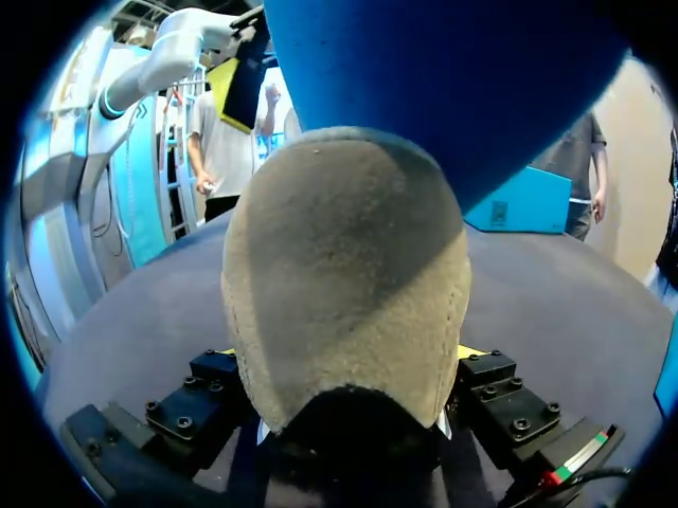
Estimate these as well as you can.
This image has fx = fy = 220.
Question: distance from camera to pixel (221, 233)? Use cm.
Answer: 41.0 cm

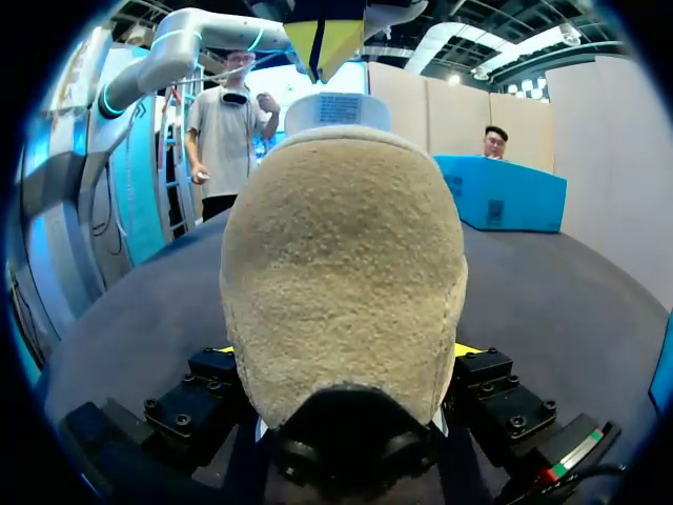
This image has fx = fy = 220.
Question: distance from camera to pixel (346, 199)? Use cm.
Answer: 5.1 cm

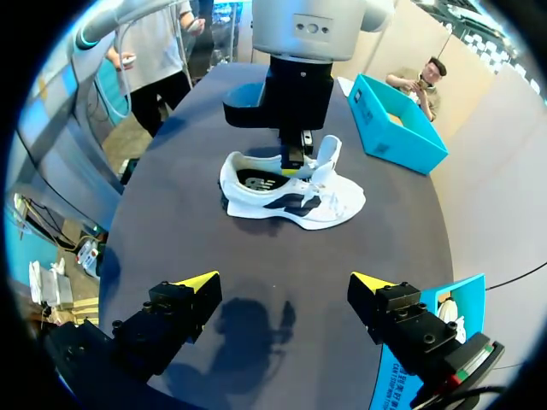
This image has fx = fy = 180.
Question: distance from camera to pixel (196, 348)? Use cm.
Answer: 22.1 cm

